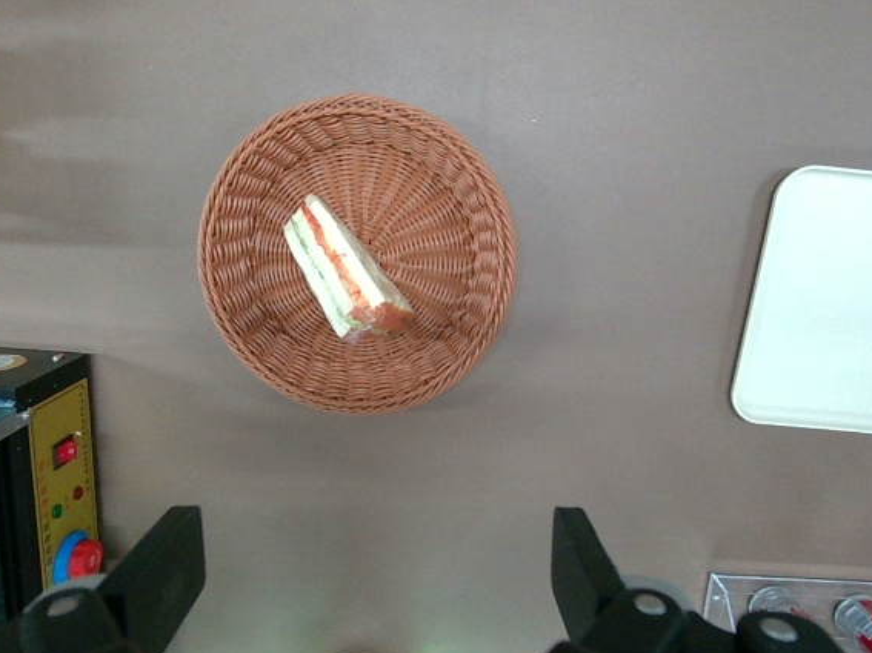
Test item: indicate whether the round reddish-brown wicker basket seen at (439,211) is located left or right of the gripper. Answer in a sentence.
To grasp the round reddish-brown wicker basket seen at (439,211), the jaws have to slide right.
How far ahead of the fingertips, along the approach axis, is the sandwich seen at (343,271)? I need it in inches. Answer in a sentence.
The along-axis distance from the fingertips to the sandwich seen at (343,271) works out to 13.9 in.
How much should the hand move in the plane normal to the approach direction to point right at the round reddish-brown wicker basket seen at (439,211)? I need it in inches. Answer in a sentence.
To line the gripper up with the round reddish-brown wicker basket seen at (439,211) in its own frame, it should move 1.0 in right and 3.7 in up.
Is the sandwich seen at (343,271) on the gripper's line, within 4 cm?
no
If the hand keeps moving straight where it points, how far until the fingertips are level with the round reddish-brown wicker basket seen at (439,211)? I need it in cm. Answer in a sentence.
Projected onto the approach axis, the distance from the fingertips to the round reddish-brown wicker basket seen at (439,211) comes to 43.5 cm.
